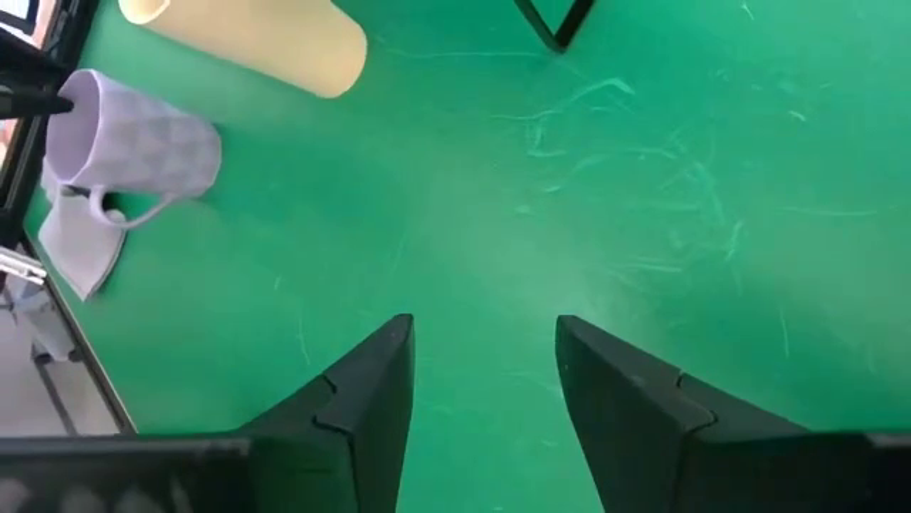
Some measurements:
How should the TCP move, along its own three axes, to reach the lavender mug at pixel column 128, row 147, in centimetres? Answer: 24.9cm left / 1.3cm up / 24.6cm forward
